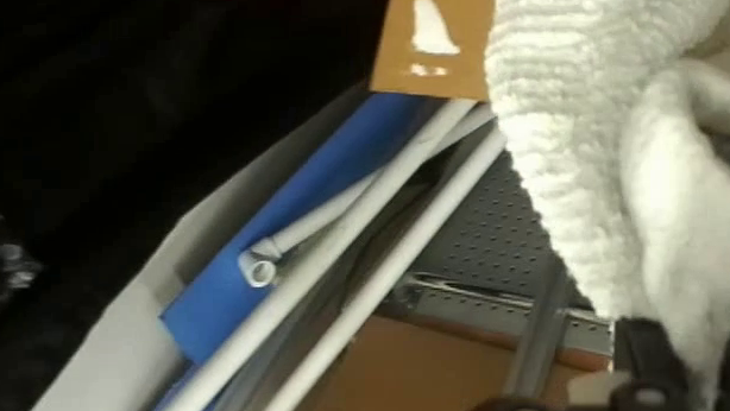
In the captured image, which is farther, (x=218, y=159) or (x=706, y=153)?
(x=218, y=159)

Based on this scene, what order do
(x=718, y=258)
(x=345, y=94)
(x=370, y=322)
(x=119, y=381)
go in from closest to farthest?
(x=718, y=258)
(x=345, y=94)
(x=119, y=381)
(x=370, y=322)

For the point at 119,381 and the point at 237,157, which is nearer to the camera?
the point at 237,157

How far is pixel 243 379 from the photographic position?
143.0cm

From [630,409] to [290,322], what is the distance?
1360 mm

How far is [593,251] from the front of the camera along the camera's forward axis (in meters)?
0.162

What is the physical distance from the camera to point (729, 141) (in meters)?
0.163

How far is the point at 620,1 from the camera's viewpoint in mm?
164

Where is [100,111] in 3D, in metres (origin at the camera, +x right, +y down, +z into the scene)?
(-0.236, -0.085, 0.859)

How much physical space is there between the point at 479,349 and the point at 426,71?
886 millimetres

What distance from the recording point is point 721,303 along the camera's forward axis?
0.482 feet

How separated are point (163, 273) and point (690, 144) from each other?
129.9 centimetres

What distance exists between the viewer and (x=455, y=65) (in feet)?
1.987

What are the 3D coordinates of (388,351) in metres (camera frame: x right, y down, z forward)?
(0.040, 0.245, 1.470)

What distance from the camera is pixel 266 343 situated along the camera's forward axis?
4.754 feet

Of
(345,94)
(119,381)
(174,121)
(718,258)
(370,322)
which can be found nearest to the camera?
(718,258)

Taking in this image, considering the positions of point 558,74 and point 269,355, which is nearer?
point 558,74

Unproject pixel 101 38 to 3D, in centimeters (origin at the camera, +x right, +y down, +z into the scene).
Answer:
(-23.2, -15.0, 85.2)

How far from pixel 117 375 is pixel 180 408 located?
115 millimetres

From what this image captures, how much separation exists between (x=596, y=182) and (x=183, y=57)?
0.788 meters

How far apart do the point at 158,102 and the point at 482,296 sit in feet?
2.382

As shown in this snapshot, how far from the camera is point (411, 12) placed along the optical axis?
629 mm

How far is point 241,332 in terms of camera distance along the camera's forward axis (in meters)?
1.350
